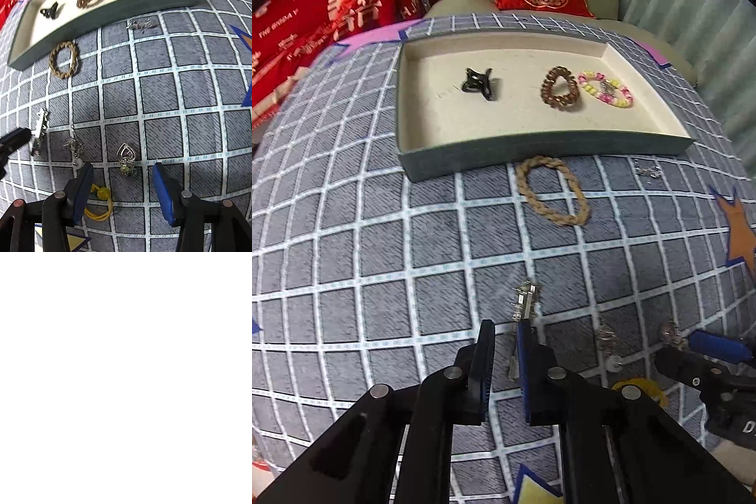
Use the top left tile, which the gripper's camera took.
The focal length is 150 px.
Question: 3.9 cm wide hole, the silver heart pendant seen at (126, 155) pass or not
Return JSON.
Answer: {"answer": true}

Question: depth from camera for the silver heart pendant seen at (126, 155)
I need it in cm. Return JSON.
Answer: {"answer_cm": 13.9}

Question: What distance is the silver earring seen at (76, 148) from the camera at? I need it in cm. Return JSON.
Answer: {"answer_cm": 15.6}

